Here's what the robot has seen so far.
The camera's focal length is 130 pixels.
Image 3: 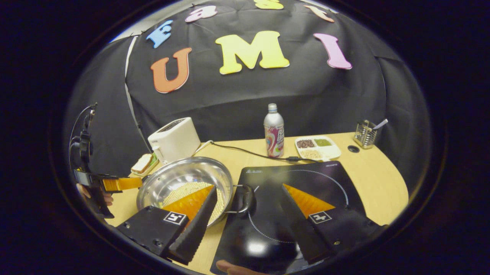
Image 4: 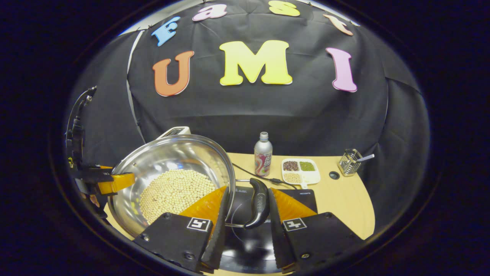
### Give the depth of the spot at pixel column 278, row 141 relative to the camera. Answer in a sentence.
I'd say 679 millimetres.

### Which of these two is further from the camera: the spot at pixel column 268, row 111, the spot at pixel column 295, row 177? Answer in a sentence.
I'd go with the spot at pixel column 268, row 111.

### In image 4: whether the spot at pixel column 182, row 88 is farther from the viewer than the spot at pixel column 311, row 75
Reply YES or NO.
YES

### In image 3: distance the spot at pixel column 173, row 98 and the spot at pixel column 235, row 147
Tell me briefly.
Close to 523 millimetres.

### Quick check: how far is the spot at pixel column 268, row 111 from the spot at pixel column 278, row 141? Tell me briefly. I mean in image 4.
roughly 198 millimetres

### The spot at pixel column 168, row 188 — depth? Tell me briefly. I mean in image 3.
288 millimetres, roughly.

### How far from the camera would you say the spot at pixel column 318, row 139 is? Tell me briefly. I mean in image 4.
Approximately 626 millimetres.

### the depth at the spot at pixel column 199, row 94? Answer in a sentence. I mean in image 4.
The spot at pixel column 199, row 94 sits about 599 millimetres away.

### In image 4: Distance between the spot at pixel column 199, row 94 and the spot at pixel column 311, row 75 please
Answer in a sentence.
The distance is about 603 millimetres.

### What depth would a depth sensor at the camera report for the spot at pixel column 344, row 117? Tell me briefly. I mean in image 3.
Estimated at 535 millimetres.

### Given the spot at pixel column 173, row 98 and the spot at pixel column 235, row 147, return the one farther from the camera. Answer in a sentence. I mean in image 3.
The spot at pixel column 173, row 98 sits farther back.

